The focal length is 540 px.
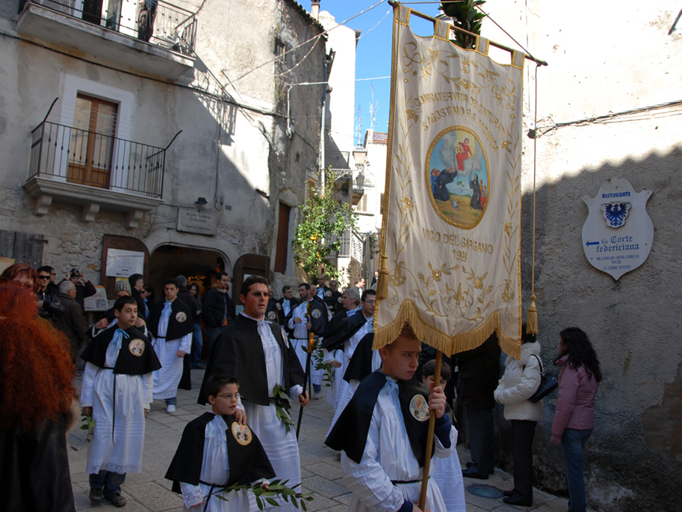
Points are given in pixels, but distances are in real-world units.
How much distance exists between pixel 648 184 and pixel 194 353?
29.3ft

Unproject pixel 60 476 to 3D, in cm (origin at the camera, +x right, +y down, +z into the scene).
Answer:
(-112, 88, 216)

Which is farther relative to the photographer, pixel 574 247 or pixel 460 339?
pixel 574 247

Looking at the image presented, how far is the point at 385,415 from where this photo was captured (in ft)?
8.61

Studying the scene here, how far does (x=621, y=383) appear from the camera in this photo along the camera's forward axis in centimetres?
527

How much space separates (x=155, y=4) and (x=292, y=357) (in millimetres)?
11807

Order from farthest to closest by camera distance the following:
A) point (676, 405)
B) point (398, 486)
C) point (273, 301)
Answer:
point (273, 301)
point (676, 405)
point (398, 486)

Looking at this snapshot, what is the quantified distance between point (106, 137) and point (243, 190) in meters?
3.57

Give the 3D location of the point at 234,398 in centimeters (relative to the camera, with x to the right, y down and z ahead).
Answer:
(-66, 88, 336)

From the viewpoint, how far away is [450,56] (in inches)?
136

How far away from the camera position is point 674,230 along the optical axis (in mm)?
5146

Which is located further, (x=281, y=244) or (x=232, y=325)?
(x=281, y=244)

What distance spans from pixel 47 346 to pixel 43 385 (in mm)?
180

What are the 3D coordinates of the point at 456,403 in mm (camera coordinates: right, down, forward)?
(1590, 2044, 7511)

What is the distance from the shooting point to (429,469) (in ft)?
8.58

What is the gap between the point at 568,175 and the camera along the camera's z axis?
5.94m

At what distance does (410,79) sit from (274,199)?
1232cm

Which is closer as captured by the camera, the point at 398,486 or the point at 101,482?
the point at 398,486

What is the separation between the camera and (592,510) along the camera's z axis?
17.3 feet

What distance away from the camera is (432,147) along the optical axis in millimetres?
3296

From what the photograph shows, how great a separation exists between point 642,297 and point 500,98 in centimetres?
280

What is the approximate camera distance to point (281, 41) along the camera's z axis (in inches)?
618

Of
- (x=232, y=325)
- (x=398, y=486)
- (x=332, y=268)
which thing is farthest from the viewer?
(x=332, y=268)
